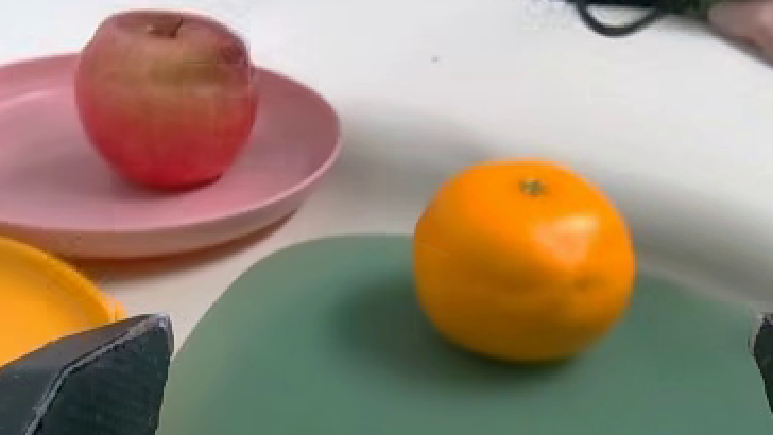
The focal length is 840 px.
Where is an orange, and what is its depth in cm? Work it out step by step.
Pixel: (525, 262)
Edge pixels: (415, 262), (633, 262)
Span in the image = 633 - 415 = 218 px
Physical span ~ 7.3 cm
Distance from the camera = focal length * physical span / span in the image = 840 * 7.3 / 218 = 28.1 cm
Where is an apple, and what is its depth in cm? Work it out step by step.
Pixel: (166, 102)
Edge pixels: (77, 99), (255, 99)
Span in the image = 255 - 77 = 178 px
Physical span ~ 7.2 cm
Distance from the camera = focal length * physical span / span in the image = 840 * 7.2 / 178 = 34.0 cm
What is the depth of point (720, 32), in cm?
74.0
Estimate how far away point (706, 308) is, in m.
0.325
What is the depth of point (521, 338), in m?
0.272
